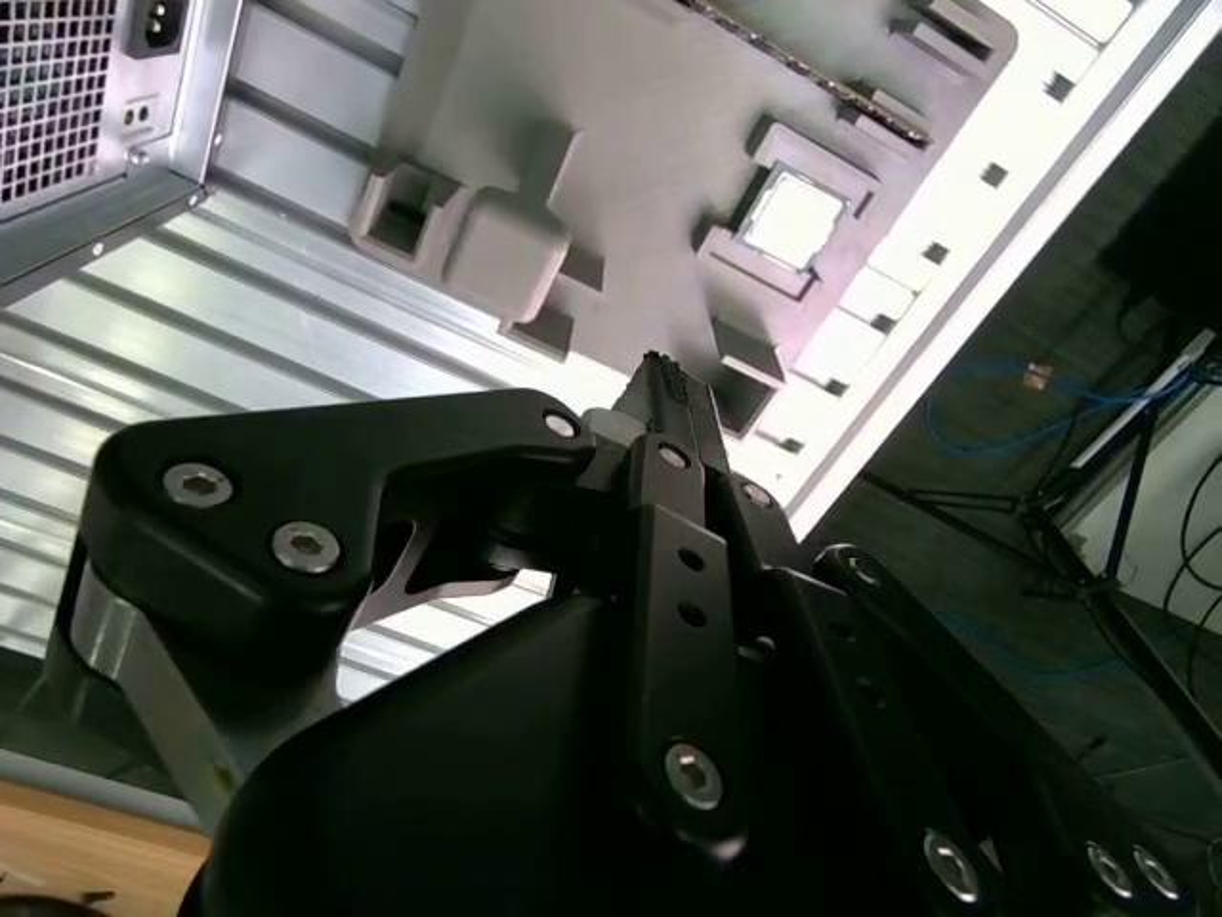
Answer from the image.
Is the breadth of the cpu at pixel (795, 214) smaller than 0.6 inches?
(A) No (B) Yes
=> A
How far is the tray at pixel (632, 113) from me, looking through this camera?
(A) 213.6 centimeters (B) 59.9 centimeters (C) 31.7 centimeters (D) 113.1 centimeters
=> C
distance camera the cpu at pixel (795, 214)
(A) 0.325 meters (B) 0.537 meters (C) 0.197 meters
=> A
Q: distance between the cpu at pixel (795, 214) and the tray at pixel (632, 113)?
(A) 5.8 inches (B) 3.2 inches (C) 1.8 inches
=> B
